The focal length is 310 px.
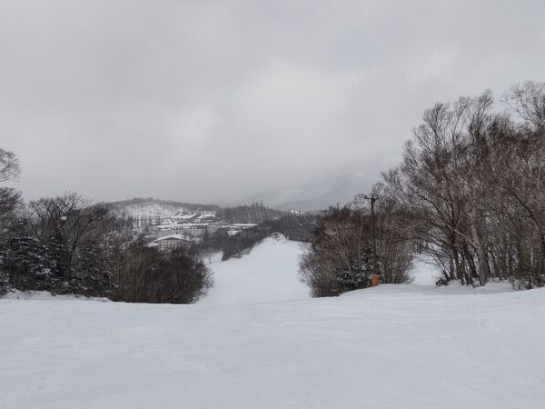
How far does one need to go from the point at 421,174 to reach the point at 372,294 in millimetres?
8107

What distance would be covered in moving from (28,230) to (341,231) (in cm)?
3550

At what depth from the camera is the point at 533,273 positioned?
13.3 m

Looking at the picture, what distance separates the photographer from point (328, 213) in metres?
40.8

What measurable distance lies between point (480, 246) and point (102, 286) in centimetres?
3755

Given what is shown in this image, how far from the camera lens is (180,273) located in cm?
5254

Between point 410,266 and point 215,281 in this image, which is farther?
point 215,281

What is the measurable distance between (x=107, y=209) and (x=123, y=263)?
1063cm

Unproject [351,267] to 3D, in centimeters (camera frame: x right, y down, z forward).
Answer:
(843, 668, 3347)

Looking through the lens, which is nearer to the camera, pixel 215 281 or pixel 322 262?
pixel 322 262

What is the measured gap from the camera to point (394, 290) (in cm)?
1706

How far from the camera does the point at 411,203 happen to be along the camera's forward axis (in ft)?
69.2

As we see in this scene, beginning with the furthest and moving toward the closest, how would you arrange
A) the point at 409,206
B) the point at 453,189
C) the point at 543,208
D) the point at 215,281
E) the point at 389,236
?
the point at 215,281, the point at 389,236, the point at 409,206, the point at 453,189, the point at 543,208

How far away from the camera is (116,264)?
1342 inches

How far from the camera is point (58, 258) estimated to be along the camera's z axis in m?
34.5

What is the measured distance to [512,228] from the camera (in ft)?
57.5

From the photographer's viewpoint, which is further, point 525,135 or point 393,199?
point 393,199

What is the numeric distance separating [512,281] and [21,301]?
19663mm

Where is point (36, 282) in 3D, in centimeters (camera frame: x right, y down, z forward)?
(-2399, 791, 3173)

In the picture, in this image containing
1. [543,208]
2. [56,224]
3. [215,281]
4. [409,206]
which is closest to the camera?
[543,208]

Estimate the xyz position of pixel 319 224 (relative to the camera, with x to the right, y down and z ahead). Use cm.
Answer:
(587, 244, 3946)

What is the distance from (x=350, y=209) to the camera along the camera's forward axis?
39.9 meters

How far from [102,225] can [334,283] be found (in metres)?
28.5
